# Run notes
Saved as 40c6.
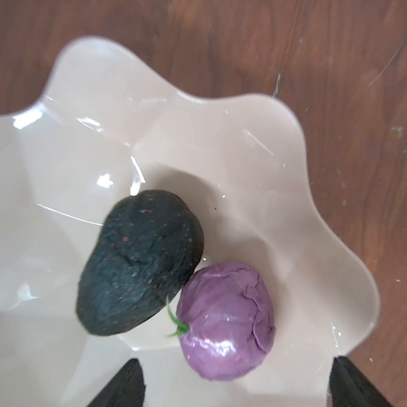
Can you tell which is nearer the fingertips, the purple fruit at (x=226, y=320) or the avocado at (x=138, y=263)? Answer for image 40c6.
the purple fruit
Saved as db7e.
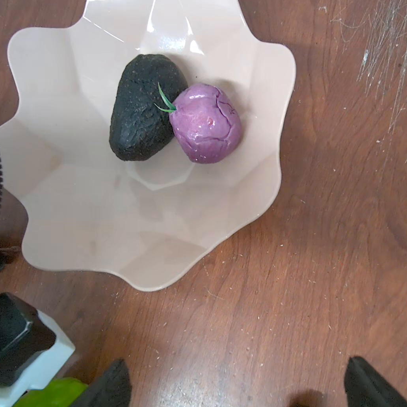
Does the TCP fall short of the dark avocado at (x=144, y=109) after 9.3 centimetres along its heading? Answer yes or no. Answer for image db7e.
yes
